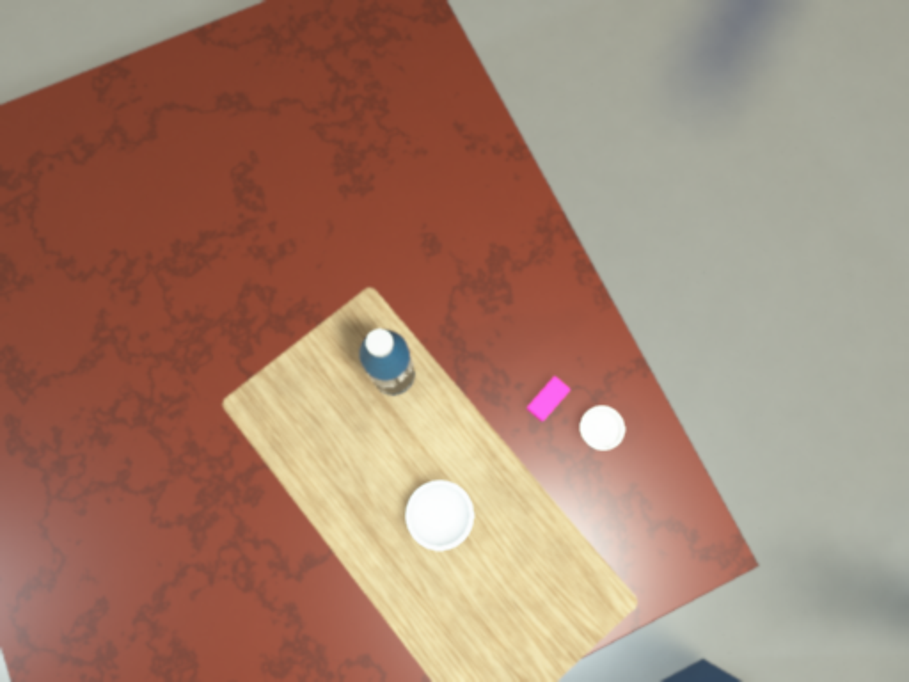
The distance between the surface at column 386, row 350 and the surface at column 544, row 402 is 0.28 m.
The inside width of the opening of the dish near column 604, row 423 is 0.05 m.
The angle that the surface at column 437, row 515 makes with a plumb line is 89°.
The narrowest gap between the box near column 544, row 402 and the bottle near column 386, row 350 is 0.17 m.
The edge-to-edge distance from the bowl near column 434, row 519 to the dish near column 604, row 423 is 0.18 m.
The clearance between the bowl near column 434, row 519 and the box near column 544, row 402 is 0.15 m.
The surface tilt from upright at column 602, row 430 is 90°.
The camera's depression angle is 76°.
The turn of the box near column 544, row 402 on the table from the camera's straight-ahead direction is 42°.
